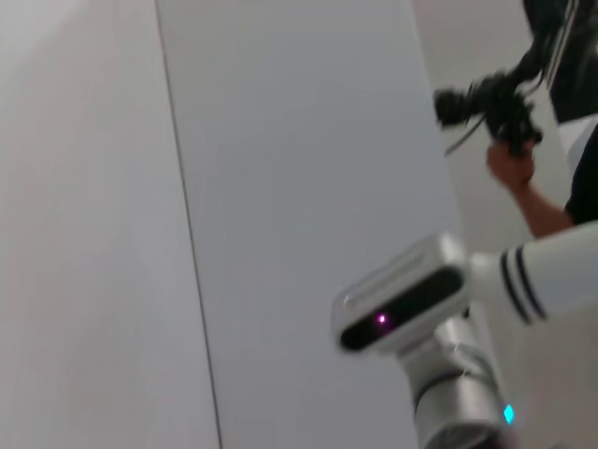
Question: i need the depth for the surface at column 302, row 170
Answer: 83.1 cm

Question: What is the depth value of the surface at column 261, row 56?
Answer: 87.9 cm

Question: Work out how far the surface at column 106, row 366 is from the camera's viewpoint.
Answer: 59.4 cm

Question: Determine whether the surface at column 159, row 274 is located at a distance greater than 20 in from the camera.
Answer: yes

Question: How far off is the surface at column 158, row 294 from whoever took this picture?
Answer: 72.6 cm

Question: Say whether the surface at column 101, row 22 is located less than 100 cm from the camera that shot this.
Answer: yes

